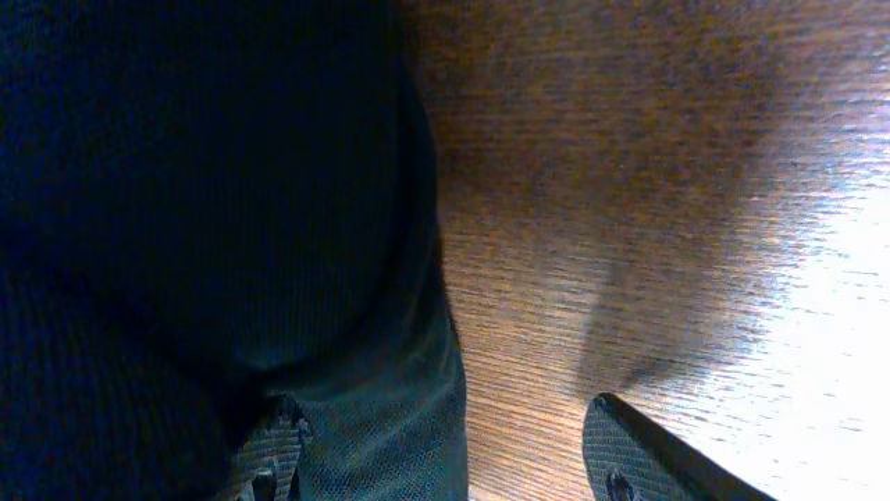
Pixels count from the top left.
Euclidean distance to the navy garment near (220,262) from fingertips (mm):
54
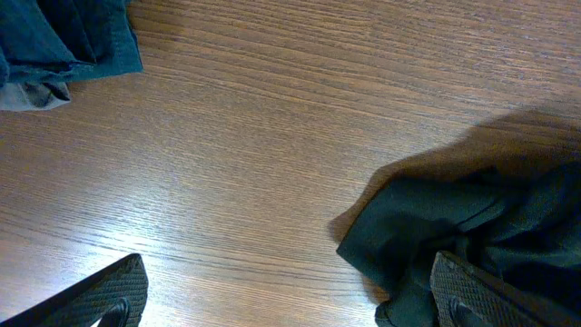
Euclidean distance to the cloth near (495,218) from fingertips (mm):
181
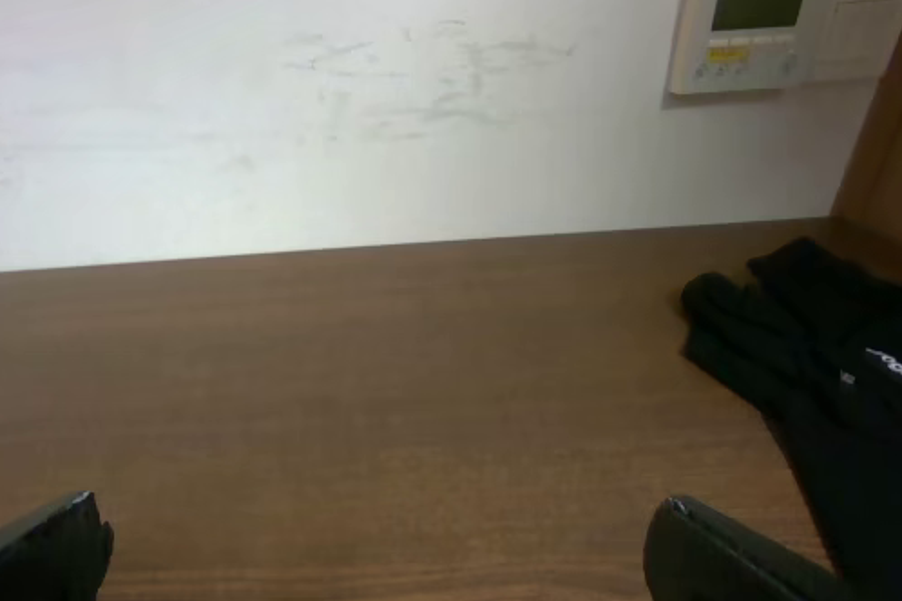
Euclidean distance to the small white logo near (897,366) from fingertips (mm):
432
